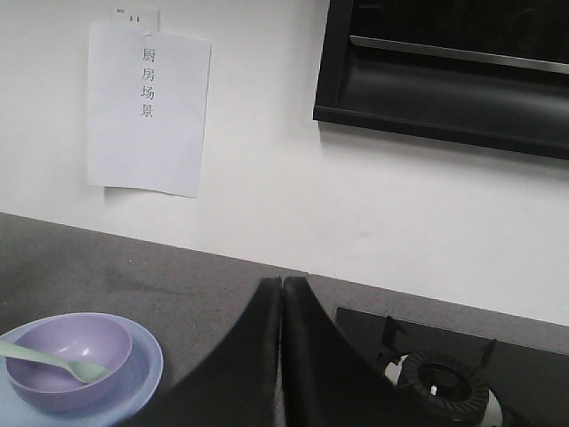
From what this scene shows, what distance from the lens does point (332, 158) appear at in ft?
2.587

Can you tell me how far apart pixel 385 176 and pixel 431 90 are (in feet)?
0.553

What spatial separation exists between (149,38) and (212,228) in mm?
361

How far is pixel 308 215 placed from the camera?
829mm

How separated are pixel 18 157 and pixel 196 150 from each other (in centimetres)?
37.2

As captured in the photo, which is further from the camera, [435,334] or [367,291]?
[367,291]

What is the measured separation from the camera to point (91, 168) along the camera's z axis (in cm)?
81.5

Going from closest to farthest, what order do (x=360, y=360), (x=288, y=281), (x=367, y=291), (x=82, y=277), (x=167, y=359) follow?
(x=360, y=360), (x=288, y=281), (x=167, y=359), (x=82, y=277), (x=367, y=291)

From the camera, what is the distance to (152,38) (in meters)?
0.753

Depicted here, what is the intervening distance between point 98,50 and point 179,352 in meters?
0.508

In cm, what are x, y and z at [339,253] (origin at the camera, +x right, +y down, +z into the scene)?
(9.8, 10.9, 84.0)

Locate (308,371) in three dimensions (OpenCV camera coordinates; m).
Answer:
(0.003, 0.029, 0.073)

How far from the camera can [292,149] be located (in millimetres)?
796

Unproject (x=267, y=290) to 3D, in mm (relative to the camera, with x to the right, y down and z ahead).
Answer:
(-5, 23, 106)

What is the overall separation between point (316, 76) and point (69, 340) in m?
0.546

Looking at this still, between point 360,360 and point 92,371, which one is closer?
point 360,360

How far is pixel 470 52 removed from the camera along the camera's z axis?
0.652 meters

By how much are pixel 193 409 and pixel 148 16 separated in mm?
795

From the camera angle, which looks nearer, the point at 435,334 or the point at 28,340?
the point at 28,340

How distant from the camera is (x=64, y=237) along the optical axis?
2.861ft

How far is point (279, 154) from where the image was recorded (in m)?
0.802

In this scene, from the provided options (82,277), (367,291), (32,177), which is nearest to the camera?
(82,277)

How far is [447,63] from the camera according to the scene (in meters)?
0.675
